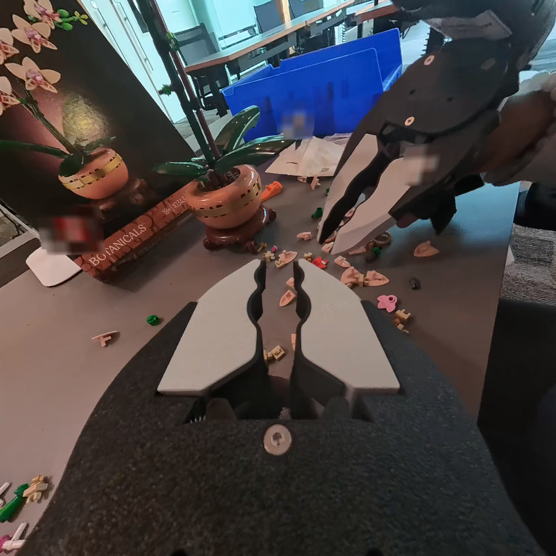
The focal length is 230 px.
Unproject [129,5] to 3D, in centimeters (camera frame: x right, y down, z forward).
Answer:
(-223.5, -411.1, 351.3)

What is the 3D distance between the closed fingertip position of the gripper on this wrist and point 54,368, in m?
0.245

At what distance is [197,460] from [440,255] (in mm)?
226

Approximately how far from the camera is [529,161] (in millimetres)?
165

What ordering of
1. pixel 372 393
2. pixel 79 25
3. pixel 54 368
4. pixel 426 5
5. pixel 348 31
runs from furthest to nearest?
pixel 348 31 → pixel 79 25 → pixel 54 368 → pixel 426 5 → pixel 372 393

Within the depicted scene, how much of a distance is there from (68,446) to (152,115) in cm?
33.5

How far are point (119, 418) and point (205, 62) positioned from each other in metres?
2.753

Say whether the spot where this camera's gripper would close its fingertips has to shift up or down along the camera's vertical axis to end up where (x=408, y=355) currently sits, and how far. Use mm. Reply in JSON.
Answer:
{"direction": "down", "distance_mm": 33}

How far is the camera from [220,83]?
2.279 m

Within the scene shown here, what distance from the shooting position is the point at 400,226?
0.190m

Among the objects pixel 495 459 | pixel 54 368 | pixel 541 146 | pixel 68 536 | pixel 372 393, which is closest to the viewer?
pixel 68 536

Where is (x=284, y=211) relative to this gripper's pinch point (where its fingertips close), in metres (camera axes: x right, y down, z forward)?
(0.008, -0.079, 0.162)

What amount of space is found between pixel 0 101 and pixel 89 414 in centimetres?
28.8

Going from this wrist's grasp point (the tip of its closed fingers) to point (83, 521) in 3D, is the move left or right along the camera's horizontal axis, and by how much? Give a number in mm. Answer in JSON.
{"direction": "left", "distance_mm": 33}

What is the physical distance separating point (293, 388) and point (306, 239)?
0.153m

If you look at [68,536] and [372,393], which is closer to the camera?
[68,536]

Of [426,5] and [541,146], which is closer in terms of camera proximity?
[426,5]

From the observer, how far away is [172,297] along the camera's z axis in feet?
0.815

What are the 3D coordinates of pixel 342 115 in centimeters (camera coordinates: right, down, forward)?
(10.9, -27.6, 39.5)

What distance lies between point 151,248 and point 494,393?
0.421 meters

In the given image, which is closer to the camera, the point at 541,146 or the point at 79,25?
the point at 541,146

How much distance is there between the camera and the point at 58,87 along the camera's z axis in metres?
0.234

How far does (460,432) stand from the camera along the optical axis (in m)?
0.054

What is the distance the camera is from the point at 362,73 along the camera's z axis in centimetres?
34.0

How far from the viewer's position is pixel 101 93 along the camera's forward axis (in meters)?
0.253

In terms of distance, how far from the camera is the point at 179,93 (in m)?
0.182

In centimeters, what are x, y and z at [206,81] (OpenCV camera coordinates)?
(-73.5, -201.6, 239.4)
